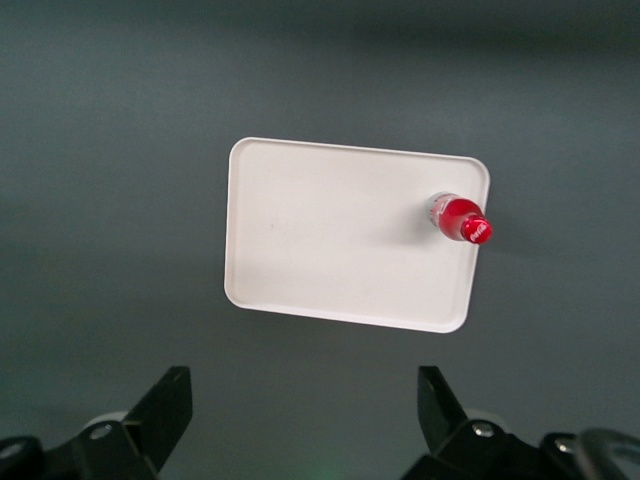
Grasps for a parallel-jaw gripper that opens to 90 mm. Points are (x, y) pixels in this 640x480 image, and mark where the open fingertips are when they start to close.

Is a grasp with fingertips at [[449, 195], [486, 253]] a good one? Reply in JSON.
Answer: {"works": true}

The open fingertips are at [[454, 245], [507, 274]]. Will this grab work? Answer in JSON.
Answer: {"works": false, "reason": "slips"}

